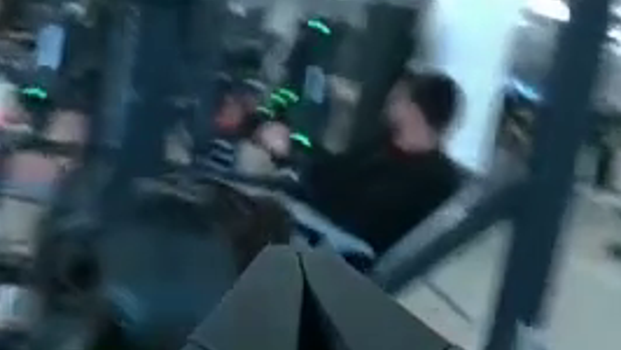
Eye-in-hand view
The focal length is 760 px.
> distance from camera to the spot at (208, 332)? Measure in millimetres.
77 mm.
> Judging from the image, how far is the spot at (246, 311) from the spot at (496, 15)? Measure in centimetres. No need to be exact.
388 cm.
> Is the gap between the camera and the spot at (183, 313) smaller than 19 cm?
No.
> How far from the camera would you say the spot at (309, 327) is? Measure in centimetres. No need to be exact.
9 cm.
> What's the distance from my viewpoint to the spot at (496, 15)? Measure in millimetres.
3772 mm.
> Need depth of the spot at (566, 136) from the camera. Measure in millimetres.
613 mm.
